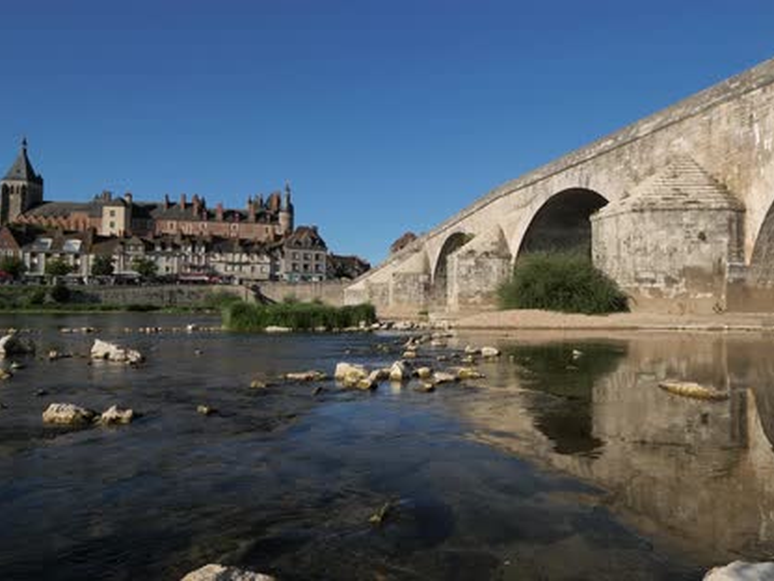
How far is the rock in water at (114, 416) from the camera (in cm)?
556.1
